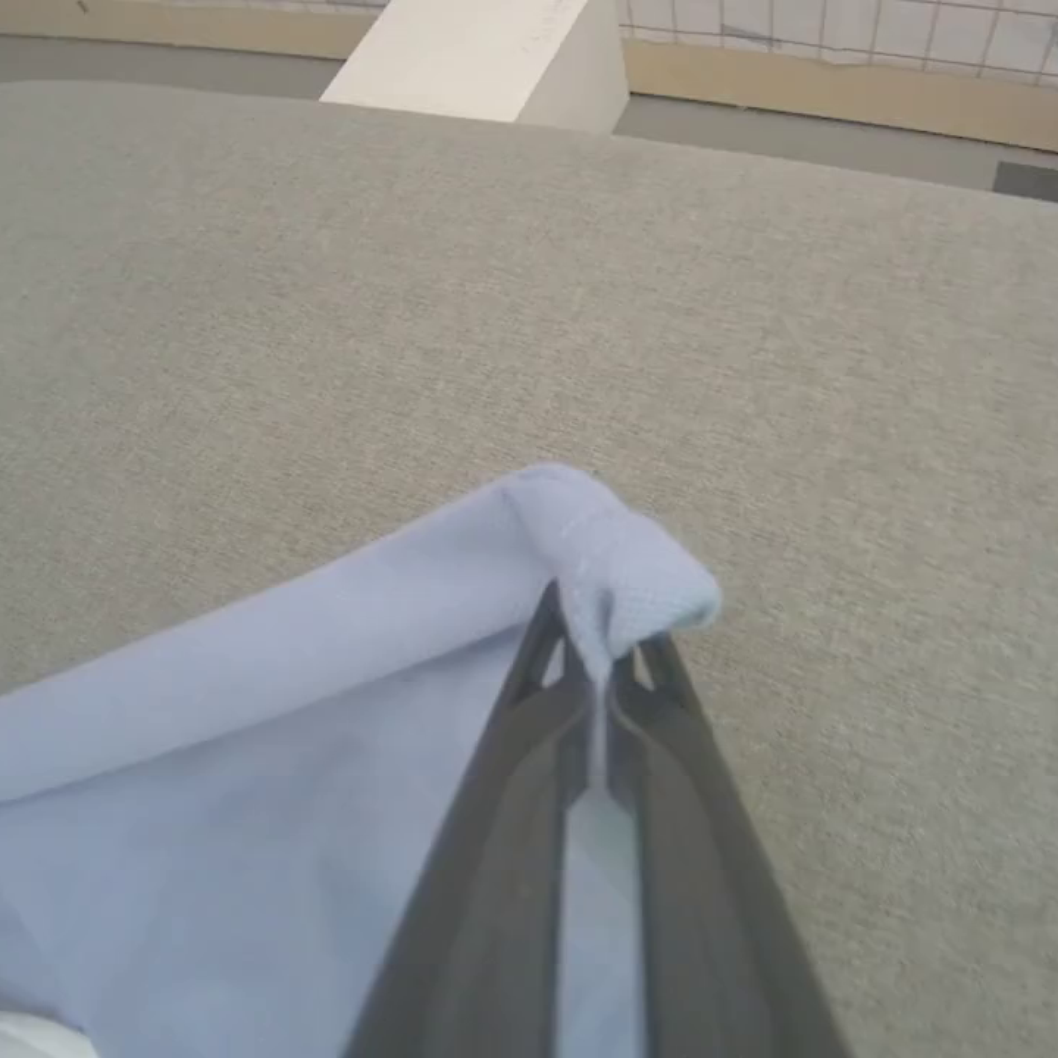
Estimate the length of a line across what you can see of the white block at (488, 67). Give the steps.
Actual size ≈ 29.7 cm
Opposite edges: (341, 67), (625, 67)
Apparent size = 625 − 341 = 284 px
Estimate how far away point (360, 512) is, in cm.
23.4
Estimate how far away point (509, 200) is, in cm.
28.6
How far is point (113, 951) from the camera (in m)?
0.18
